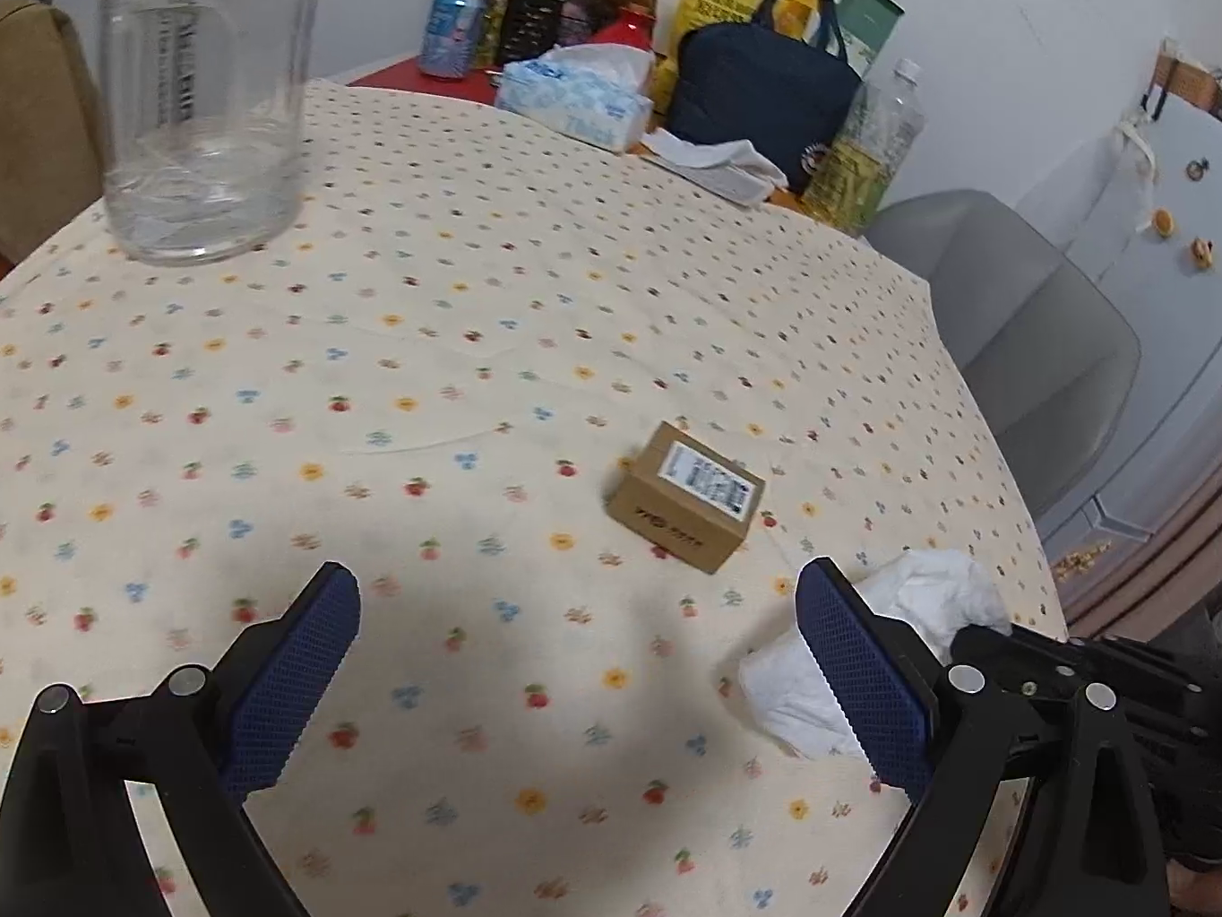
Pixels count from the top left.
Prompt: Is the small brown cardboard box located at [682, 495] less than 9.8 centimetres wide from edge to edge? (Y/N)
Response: Y.

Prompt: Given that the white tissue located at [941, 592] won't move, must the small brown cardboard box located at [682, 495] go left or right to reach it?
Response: Right.

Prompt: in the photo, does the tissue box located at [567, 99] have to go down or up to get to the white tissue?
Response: Down.

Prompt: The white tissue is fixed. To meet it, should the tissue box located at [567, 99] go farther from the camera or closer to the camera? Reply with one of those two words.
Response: Closer.

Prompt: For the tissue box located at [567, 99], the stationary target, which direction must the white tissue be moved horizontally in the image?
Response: Left.

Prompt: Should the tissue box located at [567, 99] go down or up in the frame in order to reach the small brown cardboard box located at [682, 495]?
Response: Down.

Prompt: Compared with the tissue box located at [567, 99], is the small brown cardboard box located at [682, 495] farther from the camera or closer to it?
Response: Closer.

